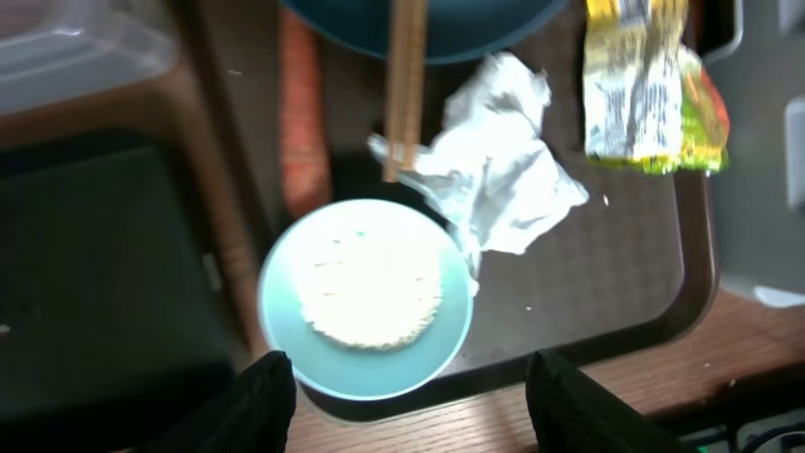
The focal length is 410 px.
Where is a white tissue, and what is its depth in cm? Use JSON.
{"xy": [487, 175], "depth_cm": 23.2}
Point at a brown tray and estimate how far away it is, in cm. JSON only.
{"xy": [608, 290], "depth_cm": 28.8}
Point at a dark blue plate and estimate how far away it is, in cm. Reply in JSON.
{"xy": [476, 27], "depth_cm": 23.6}
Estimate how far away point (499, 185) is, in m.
0.232
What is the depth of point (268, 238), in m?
0.268
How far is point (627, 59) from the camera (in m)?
0.231
